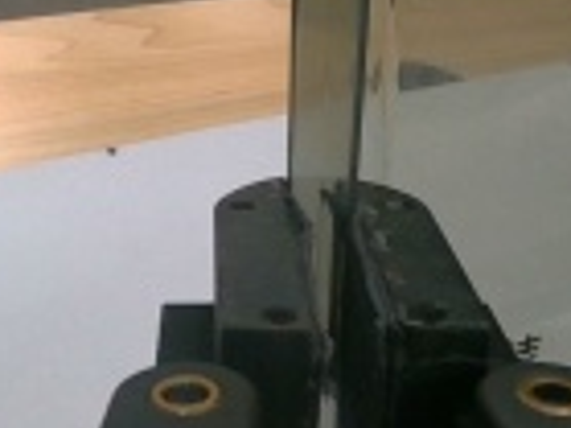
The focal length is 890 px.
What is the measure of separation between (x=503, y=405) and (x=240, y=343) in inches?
0.94

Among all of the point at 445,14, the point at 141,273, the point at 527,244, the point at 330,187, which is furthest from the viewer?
the point at 141,273

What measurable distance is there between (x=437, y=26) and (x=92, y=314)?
10.7 centimetres

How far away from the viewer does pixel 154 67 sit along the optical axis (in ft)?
1.074

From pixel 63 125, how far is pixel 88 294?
97 mm

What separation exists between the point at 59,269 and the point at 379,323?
0.475 ft

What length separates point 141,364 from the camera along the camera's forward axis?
196 mm

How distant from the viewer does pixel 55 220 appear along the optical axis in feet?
0.732

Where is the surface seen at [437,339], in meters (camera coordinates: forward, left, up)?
(0.079, -0.013, -0.011)

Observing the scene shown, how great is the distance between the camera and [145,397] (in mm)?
74

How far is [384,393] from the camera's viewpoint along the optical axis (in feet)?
0.259

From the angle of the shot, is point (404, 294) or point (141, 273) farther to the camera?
point (141, 273)

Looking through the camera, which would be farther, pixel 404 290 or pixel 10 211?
pixel 10 211

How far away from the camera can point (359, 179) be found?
0.353 ft

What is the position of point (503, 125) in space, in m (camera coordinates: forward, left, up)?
(0.155, -0.037, 0.015)

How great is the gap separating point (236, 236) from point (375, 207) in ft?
0.053

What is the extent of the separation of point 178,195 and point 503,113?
0.111 metres

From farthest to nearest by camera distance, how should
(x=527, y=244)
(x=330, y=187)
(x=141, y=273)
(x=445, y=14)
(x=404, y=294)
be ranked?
(x=141, y=273)
(x=527, y=244)
(x=445, y=14)
(x=330, y=187)
(x=404, y=294)

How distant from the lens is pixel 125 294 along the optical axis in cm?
21.1

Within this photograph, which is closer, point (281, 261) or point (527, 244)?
point (281, 261)

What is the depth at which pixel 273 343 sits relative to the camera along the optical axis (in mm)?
82

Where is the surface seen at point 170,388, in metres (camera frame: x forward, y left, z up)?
(0.075, 0.010, -0.015)

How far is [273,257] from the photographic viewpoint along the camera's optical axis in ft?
0.314
